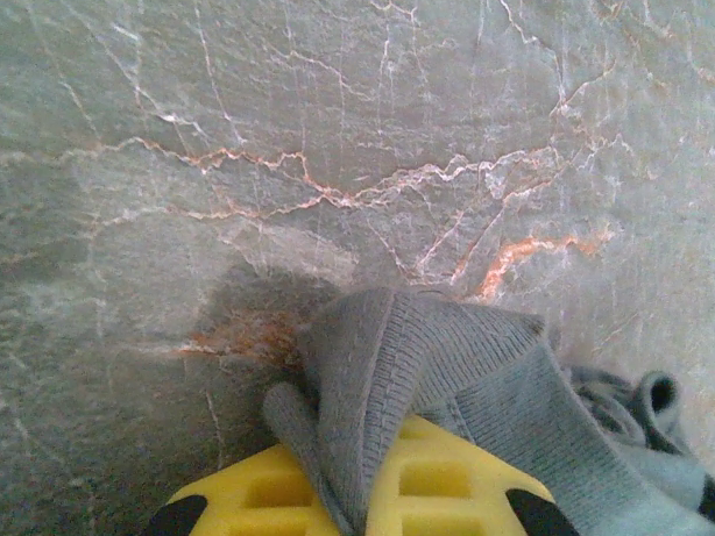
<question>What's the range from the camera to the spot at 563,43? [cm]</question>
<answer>Approx. 14.9 centimeters</answer>
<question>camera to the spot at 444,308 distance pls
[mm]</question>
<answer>Approx. 82 millimeters</answer>
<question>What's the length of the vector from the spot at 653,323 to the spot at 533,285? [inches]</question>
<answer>Approx. 4.8 inches</answer>
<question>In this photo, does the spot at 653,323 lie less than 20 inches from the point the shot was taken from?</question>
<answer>Yes</answer>
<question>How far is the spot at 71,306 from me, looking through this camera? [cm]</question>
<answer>Approx. 6.6 centimeters</answer>
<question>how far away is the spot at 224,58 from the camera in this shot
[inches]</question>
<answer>Approx. 3.1 inches</answer>
